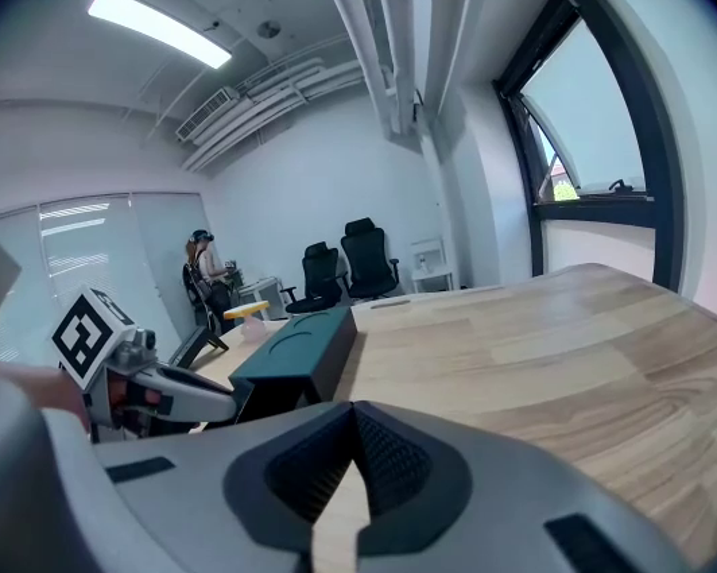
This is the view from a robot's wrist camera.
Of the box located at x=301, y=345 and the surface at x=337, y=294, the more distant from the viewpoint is the surface at x=337, y=294.
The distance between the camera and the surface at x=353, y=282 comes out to 2.5 meters.
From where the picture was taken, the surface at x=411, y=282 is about 2.6 meters away.
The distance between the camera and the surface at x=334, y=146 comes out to 2.3 meters.
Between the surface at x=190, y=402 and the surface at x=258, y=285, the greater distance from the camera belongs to the surface at x=258, y=285.
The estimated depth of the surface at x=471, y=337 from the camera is 0.3 meters.
